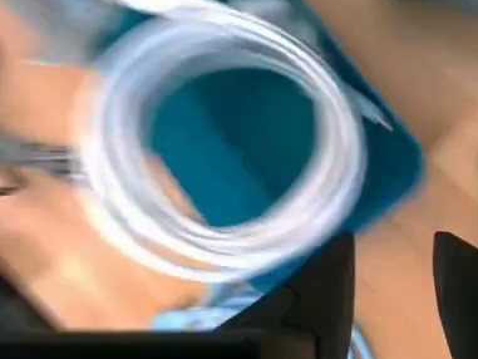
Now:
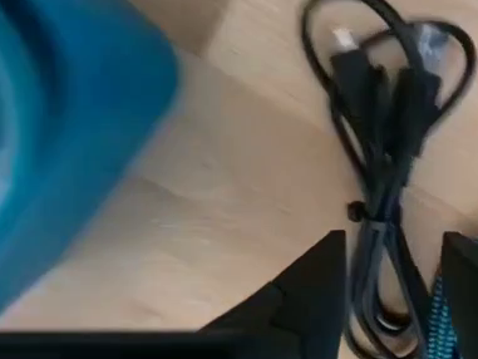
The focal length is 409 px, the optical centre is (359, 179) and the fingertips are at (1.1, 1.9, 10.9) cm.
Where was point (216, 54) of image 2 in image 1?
[440, 159]
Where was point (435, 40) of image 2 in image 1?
out of view
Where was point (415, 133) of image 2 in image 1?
out of view
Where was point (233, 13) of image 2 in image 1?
[452, 140]
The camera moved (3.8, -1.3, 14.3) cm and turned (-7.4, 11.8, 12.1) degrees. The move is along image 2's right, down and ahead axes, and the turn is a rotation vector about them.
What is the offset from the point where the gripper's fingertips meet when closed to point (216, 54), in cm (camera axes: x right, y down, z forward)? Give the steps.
Same point in image 1: (440, 159)
Lens distortion: small
Corrected for the turn = (440, 159) rotated by (7.4, -11.8, -12.1) degrees = (344, 99)
Shift in x = 344 - 216 = 128 px
Pixels from centre = 344 - 359 = -15 px
Depth = (focal length × move right - pixels from centre × move ahead) / shift = (409 × 3.8 - (-15) × 14.3) / 128 = (1554.2 - (-214.5)) / 128 = 1768.7 / 128 = 13.8 cm
Right of the camera = (x - centre x) × depth / focal length = (216 - 359) × 13.8 / 409 = -4.8 cm
Down from the camera = (y - centre y) × depth / focal length = (54 - 179) × 13.8 / 409 = -4.2 cm
Offset = (right, down, depth) - fingertips = (-4.8, -4.2, 13.8) - (1.1, 1.9, 10.9) = (-5.9, -6.1, 2.9) cm
Would closing now pinch that exact spot? no
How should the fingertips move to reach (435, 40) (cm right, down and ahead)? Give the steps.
Same point in image 1: out of view, so can't triangulate
Estimated depth ≈ 13.4 cm
Right of the camera = (x - centre x) × depth / focal length = (435 - 359) × 13.4 / 409 = 2.5 cm
Down from the camera = (y - centre y) × depth / focal length = (40 - 179) × 13.4 / 409 = -4.6 cm
Offset = (right, down, depth) - fingertips = (2.5, -4.6, 13.4) - (1.1, 1.9, 10.9) = (1.4, -6.5, 2.5) cm
Would closing now pinch that exact spot? no
